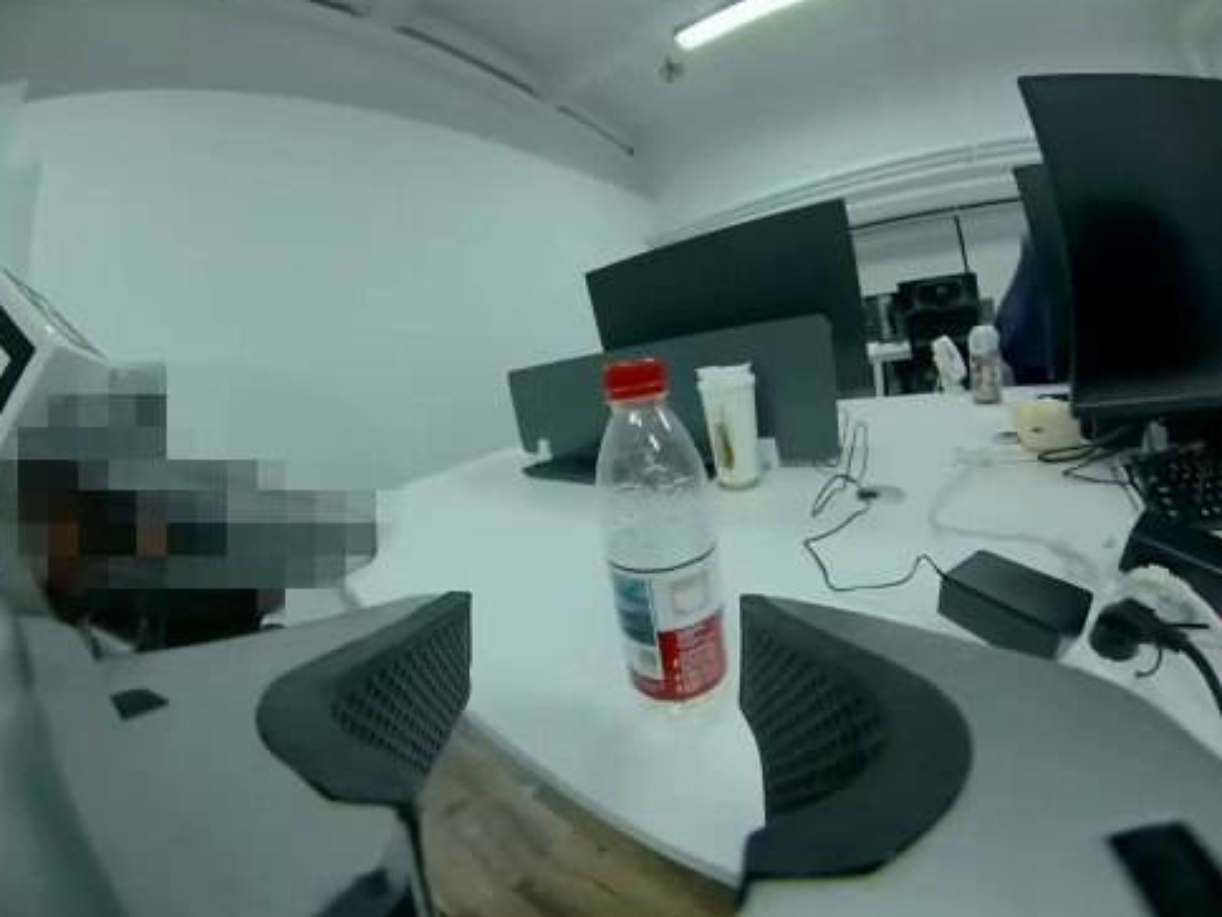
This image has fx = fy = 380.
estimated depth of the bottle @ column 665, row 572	17.7 cm
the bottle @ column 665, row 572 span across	5.8 cm
